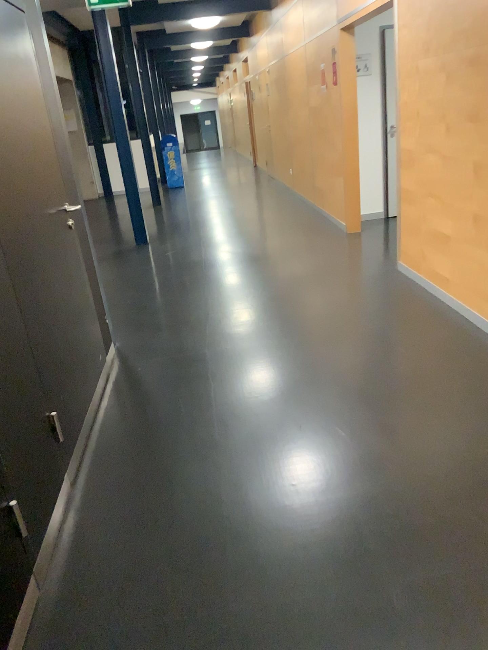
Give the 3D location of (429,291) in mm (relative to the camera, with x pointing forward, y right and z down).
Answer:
(3916, 1353, -188)

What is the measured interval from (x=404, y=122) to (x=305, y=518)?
3.07 metres

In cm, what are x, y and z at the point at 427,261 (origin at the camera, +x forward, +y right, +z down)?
(394, 134, -41)

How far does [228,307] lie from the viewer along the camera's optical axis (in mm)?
4070

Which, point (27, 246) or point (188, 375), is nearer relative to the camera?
point (27, 246)

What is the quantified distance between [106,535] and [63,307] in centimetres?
104

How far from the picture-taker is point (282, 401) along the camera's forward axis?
2.72 meters

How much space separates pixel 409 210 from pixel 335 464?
2576 millimetres

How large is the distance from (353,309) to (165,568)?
7.90ft

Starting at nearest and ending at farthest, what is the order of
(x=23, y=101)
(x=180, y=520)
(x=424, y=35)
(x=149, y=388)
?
(x=180, y=520)
(x=23, y=101)
(x=149, y=388)
(x=424, y=35)

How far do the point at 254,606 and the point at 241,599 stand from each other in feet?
0.16

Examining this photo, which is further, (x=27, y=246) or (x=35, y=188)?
(x=35, y=188)

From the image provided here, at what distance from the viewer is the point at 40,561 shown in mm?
1814

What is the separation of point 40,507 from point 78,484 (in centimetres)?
41

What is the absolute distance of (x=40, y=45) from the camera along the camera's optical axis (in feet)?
8.73

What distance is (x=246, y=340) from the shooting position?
347 cm

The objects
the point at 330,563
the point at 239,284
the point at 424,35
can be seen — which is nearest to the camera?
the point at 330,563

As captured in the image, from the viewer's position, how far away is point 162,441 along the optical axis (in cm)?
250

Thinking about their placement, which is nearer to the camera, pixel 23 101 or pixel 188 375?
pixel 23 101

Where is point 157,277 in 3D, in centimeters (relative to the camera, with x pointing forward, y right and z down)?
(493, -78, -38)

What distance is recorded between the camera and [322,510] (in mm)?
1957

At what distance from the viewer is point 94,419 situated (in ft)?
8.95

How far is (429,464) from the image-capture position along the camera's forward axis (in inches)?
83.7
